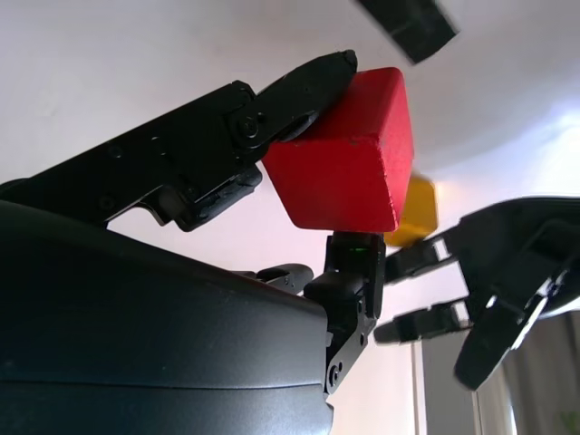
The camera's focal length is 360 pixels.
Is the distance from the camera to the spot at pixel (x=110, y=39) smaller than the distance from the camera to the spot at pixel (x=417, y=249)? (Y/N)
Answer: Y.
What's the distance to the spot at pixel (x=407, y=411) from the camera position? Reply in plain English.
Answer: The spot at pixel (x=407, y=411) is at a depth of 1252 millimeters.
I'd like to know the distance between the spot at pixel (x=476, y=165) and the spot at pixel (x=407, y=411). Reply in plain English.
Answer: A straight line from the spot at pixel (x=476, y=165) to the spot at pixel (x=407, y=411) would be 1235 millimeters long.
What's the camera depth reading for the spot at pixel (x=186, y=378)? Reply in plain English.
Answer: Seen from the camera, the spot at pixel (x=186, y=378) lies at a depth of 62 millimeters.
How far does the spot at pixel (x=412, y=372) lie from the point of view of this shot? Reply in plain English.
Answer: Looking through the camera, the spot at pixel (x=412, y=372) is about 1324 millimeters away.
